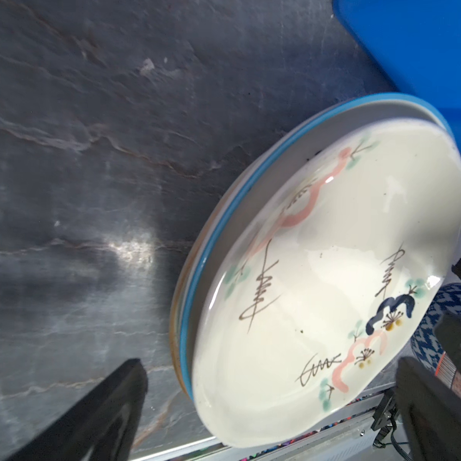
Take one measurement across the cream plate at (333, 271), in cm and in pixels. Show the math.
Real size ≈ 18.0 cm
Opposite edges: (206, 426), (450, 137)
Size in pixels = sqrt((450 - 206)^2 + (426 - 137)^2) = 378 px
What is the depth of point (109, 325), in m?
0.124
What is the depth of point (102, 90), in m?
0.092
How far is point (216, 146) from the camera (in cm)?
12.1
